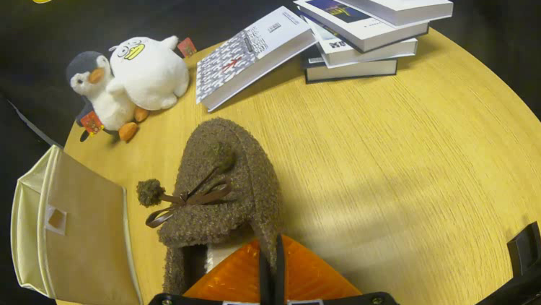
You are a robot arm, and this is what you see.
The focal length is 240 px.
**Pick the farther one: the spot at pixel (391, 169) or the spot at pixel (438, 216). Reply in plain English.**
Depth comparison of the spot at pixel (391, 169) and the spot at pixel (438, 216): the farther is the spot at pixel (391, 169).

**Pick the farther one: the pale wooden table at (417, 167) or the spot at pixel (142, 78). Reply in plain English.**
Depth comparison of the pale wooden table at (417, 167) and the spot at pixel (142, 78): the farther is the spot at pixel (142, 78).

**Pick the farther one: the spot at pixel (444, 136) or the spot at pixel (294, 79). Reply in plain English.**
Depth comparison of the spot at pixel (444, 136) and the spot at pixel (294, 79): the farther is the spot at pixel (294, 79).

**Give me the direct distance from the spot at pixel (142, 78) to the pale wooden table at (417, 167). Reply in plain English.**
Between the spot at pixel (142, 78) and the pale wooden table at (417, 167), the distance is 50.2 centimetres.

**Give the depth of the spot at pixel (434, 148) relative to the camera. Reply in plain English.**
The camera sees the spot at pixel (434, 148) at a depth of 26.8 centimetres.

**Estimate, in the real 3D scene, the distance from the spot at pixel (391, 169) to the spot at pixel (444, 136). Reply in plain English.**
As the crow flies, the spot at pixel (391, 169) to the spot at pixel (444, 136) is 10.5 centimetres.

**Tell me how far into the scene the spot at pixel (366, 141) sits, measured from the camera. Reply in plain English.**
By my estimate, the spot at pixel (366, 141) is 30.7 centimetres from the camera.

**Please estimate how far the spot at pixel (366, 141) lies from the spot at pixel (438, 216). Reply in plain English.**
The 3D distance between the spot at pixel (366, 141) and the spot at pixel (438, 216) comes to 15.3 centimetres.

